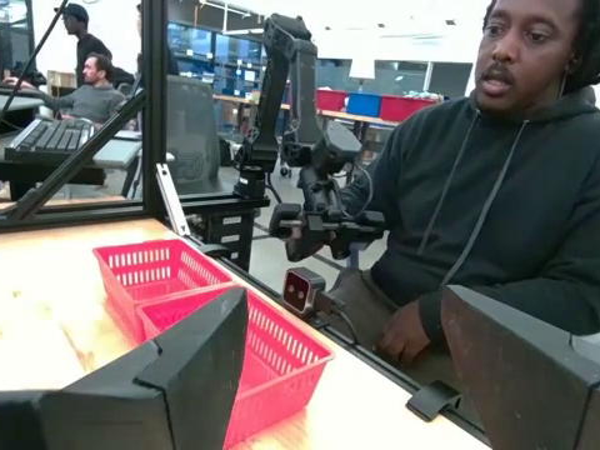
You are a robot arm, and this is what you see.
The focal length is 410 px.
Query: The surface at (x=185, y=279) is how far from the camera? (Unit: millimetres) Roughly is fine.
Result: 541 millimeters.
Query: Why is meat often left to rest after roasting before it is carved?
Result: Resting helps the meat hold on to its juices when it is cut.
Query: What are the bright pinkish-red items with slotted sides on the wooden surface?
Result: Plastic baskets
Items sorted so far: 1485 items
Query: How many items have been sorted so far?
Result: 1485 items
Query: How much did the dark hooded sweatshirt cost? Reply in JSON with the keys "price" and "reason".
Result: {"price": null, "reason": "The photo doesn't show what the sweatshirt cost."}
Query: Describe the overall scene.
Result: This is an indoor workspace with a black robotic arm mounted beside a light wooden table that holds plastic baskets. A man in a dark hooded sweatshirt is next to the table, and other people are in the background. Dark gripper fingers show at the bottom of the view.
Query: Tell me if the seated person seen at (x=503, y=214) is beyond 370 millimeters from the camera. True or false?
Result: True.
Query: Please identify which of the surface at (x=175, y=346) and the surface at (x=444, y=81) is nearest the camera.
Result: The surface at (x=175, y=346).
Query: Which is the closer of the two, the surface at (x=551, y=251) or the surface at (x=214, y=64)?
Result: The surface at (x=551, y=251).
